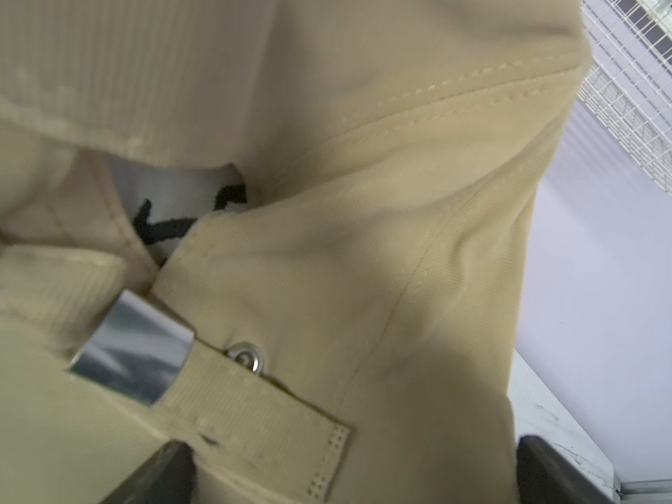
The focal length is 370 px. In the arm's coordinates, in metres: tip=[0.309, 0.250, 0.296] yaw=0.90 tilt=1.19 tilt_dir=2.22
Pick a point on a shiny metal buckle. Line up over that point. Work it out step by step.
Shiny metal buckle: at (131, 352)
Going straight down, the gripper lands at: (346, 459)
Offset right in the picture ~ -0.056 m
Offset up in the picture ~ 0.016 m
Picture right, in the arm's axes = (cos(yaw), sin(yaw)) = (cos(0.90), sin(0.90)) = (0.622, 0.783)
Picture up, in the arm's axes = (-sin(yaw), cos(yaw)) = (-0.783, 0.622)
Move = offset right * picture right + offset up * picture up = -0.056 * (0.622, 0.783) + 0.016 * (-0.783, 0.622) = (-0.047, -0.034) m
New position = tip + move = (0.309, 0.250) + (-0.047, -0.034) = (0.262, 0.216) m
Length of the move = sqrt((-0.047)**2 + (-0.034)**2) = 0.058 m
Already lined up (within 0.02 m)? 0.058 >= 0.02, so no
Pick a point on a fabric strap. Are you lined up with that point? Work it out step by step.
Fabric strap: at (263, 417)
Going straight down, the gripper lands at: (346, 459)
Offset right in the picture ~ -0.023 m
Offset up in the picture ~ 0.008 m
Picture right, in the arm's axes = (cos(yaw), sin(yaw)) = (cos(0.90), sin(0.90)) = (0.622, 0.783)
Picture up, in the arm's axes = (-sin(yaw), cos(yaw)) = (-0.783, 0.622)
Move = offset right * picture right + offset up * picture up = -0.023 * (0.622, 0.783) + 0.008 * (-0.783, 0.622) = (-0.021, -0.013) m
New position = tip + move = (0.309, 0.250) + (-0.021, -0.013) = (0.288, 0.237) m
Length of the move = sqrt((-0.021)**2 + (-0.013)**2) = 0.025 m
Lined up (within 0.02 m)? 0.025 >= 0.02, so no
